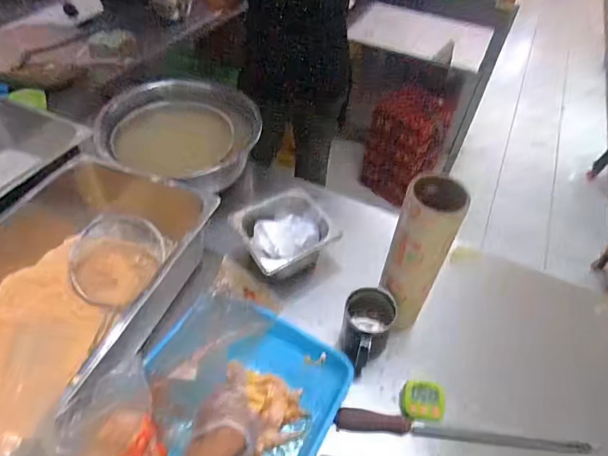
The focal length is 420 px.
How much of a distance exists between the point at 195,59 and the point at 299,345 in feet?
3.906

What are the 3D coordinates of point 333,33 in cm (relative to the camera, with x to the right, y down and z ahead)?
(10.7, -70.6, 151.9)

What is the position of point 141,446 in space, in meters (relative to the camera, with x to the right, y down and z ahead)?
(-0.208, 0.279, 0.533)

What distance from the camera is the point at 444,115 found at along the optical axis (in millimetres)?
2089

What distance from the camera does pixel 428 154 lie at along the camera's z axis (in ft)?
6.455

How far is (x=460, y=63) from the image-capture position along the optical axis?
2.168 meters

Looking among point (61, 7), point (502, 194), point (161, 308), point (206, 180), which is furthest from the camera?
point (502, 194)

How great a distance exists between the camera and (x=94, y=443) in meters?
0.512

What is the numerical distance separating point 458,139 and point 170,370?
1906mm

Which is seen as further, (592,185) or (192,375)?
(592,185)

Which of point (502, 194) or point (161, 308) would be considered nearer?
point (161, 308)

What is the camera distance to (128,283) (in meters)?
0.785

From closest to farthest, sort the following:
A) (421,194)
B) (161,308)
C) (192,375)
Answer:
1. (421,194)
2. (192,375)
3. (161,308)

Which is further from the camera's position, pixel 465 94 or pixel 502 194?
pixel 502 194

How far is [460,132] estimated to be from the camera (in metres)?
2.090

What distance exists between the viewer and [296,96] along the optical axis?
1596 millimetres

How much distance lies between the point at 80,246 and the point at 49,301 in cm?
11.3

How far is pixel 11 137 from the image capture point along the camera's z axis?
40.33 inches

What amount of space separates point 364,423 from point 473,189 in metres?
1.839

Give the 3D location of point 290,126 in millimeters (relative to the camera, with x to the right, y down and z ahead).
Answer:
(-51, -396, 1631)

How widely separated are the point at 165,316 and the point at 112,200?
30.7 cm

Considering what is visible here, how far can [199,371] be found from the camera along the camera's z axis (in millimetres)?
674

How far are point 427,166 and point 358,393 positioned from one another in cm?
148.1
